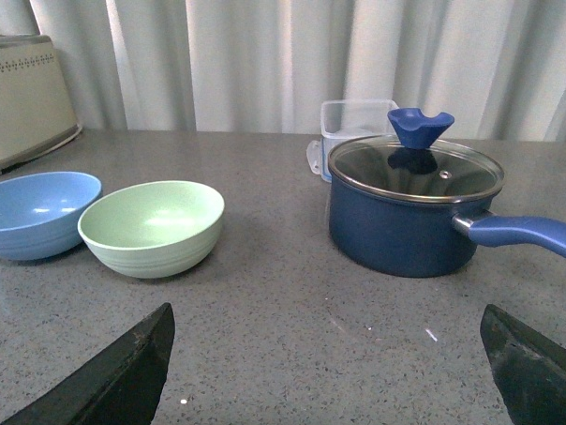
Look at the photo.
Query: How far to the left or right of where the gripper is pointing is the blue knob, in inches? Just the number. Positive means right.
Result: 4.3
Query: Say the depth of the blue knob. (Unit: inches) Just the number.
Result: 13.5
